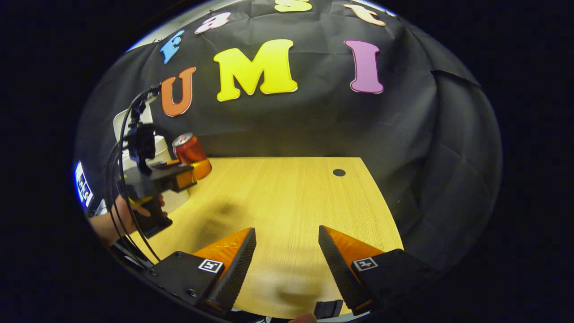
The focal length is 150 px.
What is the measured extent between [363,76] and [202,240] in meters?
0.845

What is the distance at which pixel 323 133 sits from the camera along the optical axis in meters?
0.591

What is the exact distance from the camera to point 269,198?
469 mm

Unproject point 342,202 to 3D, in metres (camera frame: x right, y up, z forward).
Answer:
(0.180, -0.135, 0.428)

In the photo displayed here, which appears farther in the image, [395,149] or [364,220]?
[395,149]

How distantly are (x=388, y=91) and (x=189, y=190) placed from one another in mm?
970

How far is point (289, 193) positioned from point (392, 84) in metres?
0.682

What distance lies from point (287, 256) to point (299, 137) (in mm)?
515

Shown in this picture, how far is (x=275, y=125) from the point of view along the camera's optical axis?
0.589m

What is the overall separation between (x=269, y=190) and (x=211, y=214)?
0.224 metres

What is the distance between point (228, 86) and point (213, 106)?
0.129m

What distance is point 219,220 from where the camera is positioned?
378 mm

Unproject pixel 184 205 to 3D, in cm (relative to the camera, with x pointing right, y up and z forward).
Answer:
(-38.7, -16.9, 42.3)

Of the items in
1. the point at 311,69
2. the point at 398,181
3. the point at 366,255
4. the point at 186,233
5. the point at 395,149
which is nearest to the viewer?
the point at 366,255

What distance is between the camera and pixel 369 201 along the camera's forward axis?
1.351 ft

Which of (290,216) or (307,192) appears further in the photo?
(307,192)

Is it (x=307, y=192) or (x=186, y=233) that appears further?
(x=307, y=192)

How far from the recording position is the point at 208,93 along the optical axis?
0.503 meters

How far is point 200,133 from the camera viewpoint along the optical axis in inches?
24.54

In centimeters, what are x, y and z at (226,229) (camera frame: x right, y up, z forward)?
(-17.4, -20.9, 35.0)

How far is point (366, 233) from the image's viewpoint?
12.05 inches

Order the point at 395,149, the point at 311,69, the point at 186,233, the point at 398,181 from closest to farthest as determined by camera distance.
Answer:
the point at 186,233
the point at 311,69
the point at 395,149
the point at 398,181

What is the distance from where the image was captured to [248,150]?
687mm
